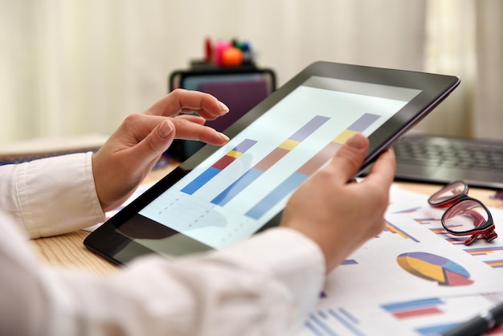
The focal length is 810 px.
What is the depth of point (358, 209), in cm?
58.7
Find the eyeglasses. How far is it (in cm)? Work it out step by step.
Position in the image: (464, 213)
Opposite edges: (439, 190), (492, 239)
Size in the image = √((492 − 439)² + (239 − 190)²) = 72 px
Actual size ≈ 6.8 cm
Depth = focal length × actual size ÷ size in the image = 810 × 6.8 ÷ 72 = 76.5 cm
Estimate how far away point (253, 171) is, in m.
0.693
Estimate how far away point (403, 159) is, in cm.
100.2
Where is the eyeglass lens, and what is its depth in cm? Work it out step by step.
Position in the image: (465, 216)
Opposite edges: (443, 222), (486, 211)
Size in the image = √((486 − 443)² + (222 − 211)²) = 44 px
Actual size ≈ 4.1 cm
Depth = focal length × actual size ÷ size in the image = 810 × 4.1 ÷ 44 = 75.5 cm
